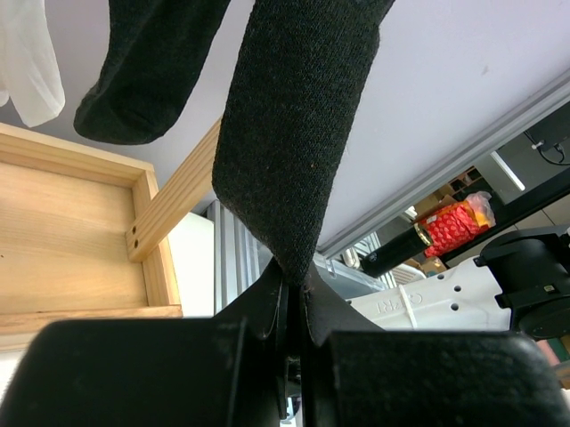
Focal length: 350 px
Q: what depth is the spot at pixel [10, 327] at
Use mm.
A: 284 mm.
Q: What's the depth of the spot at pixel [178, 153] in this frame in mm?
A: 548 mm.
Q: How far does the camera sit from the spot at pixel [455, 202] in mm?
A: 4004 mm.
